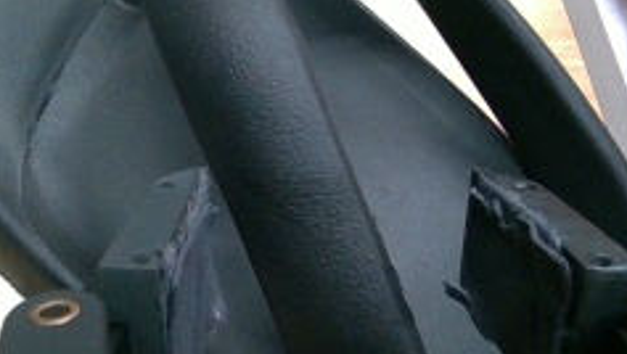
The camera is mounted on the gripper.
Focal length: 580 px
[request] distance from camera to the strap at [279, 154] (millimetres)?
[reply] Approximately 76 mm.
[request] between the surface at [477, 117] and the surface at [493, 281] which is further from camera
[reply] The surface at [477, 117].
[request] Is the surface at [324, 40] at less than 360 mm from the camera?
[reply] Yes.
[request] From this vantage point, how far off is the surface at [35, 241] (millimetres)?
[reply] Approximately 115 mm.
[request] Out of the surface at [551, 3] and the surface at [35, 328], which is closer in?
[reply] The surface at [35, 328].
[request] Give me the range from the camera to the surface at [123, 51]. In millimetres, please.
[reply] Approximately 161 mm.
